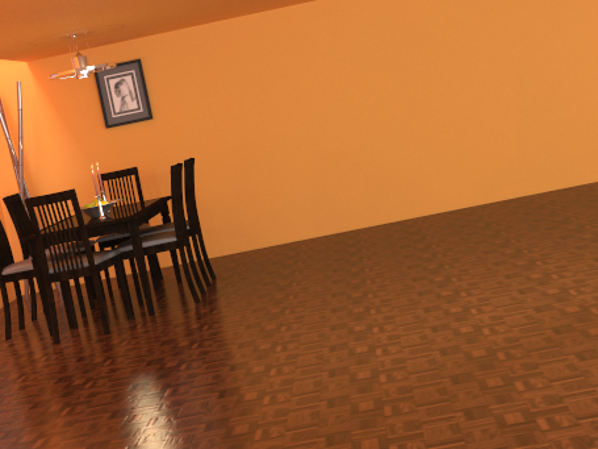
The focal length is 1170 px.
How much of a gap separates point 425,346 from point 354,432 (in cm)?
99

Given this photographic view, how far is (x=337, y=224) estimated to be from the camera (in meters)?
8.69

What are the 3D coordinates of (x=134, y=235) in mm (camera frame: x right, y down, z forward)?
(-921, 58, 6521)

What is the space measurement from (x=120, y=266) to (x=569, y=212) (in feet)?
9.19

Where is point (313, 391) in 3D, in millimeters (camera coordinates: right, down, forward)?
(50, 588, 4153)

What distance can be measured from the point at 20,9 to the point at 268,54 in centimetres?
323

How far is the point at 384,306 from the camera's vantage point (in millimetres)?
5473

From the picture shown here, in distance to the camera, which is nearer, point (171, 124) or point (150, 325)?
point (150, 325)

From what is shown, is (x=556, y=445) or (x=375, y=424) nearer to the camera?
(x=556, y=445)

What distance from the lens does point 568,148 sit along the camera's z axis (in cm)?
856

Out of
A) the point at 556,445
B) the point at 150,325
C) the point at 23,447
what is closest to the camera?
the point at 556,445

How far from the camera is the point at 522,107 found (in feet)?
28.0

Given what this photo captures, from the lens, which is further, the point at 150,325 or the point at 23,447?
the point at 150,325

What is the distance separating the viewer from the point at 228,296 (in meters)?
6.71

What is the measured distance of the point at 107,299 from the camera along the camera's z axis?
7636 mm

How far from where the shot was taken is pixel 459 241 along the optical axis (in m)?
7.02

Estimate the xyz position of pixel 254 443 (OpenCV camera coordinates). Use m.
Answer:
(-0.14, 0.68, 3.67)

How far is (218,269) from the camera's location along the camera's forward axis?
801 cm

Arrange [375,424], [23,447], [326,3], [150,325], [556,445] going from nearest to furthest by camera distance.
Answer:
[556,445] < [375,424] < [23,447] < [150,325] < [326,3]

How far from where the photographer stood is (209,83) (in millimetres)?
8606

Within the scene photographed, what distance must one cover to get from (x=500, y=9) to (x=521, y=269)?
331 cm

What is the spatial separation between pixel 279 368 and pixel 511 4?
4.69 m

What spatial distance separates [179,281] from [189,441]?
3926 mm
